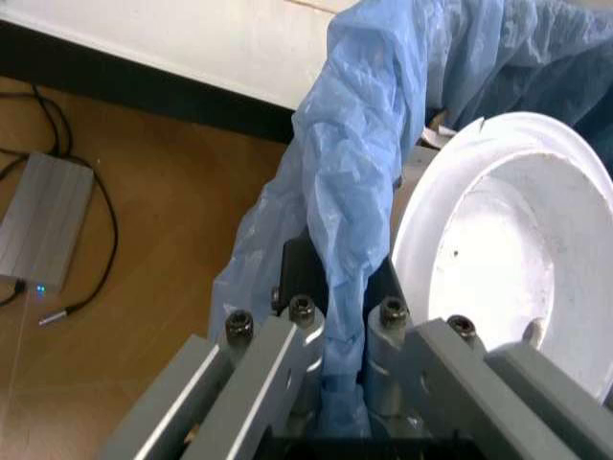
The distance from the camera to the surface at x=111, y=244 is 823 mm.
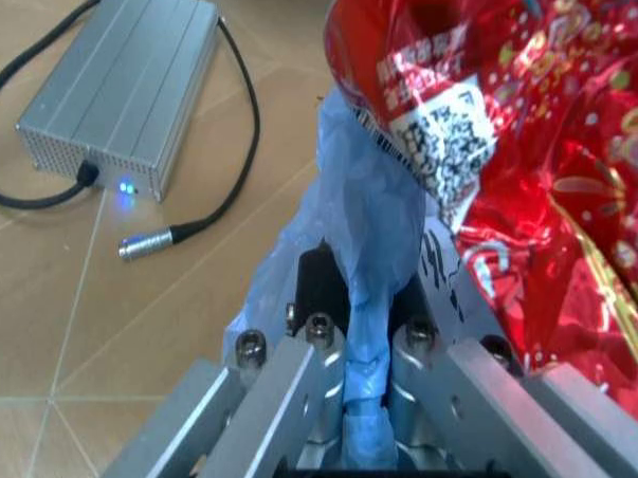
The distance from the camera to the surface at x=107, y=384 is 298 mm.
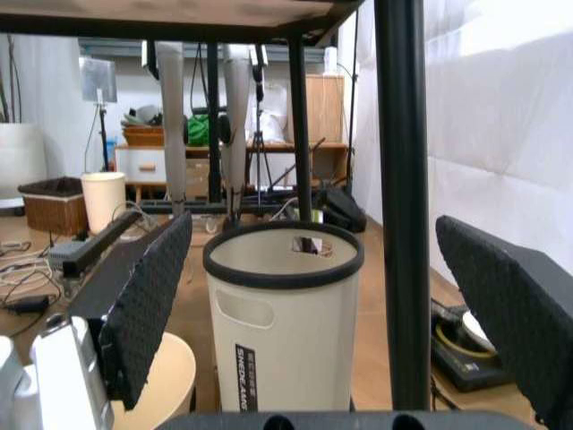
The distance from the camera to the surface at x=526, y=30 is 799 mm.
